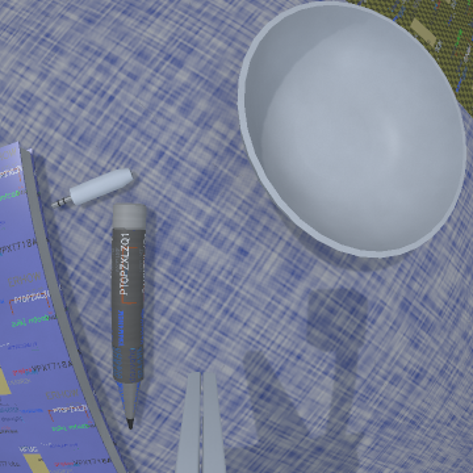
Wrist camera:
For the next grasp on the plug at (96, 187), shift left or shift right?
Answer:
left
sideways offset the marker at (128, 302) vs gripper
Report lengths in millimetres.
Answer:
left 39
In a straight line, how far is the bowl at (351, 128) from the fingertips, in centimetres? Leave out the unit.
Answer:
16.6
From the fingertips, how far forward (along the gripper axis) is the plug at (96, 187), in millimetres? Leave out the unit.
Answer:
93
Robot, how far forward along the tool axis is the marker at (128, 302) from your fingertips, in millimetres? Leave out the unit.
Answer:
52
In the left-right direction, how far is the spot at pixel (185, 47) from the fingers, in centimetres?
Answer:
left 1.2
